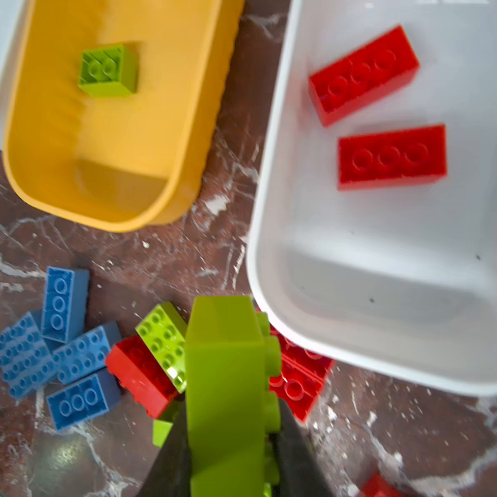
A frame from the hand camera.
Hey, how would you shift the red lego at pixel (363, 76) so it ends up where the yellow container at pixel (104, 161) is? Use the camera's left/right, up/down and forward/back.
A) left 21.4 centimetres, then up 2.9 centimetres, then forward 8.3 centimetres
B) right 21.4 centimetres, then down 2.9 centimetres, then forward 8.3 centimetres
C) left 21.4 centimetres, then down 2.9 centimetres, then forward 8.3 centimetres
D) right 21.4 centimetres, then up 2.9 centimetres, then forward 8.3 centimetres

C

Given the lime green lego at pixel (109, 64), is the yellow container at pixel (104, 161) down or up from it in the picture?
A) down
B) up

A

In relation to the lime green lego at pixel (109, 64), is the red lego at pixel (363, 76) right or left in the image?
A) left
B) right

B

